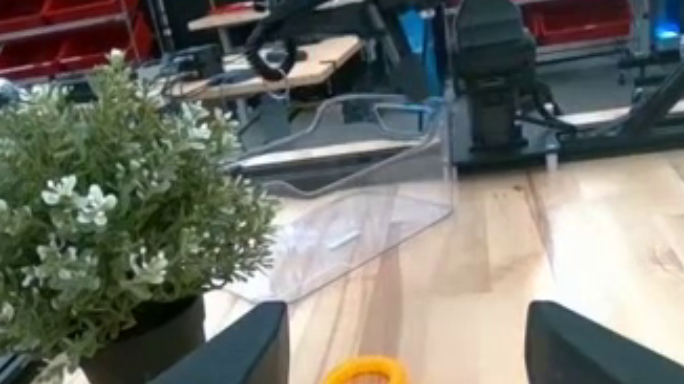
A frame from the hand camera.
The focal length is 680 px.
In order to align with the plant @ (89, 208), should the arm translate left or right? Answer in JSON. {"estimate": "left"}
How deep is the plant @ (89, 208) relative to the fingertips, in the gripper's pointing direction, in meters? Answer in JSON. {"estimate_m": 0.204}
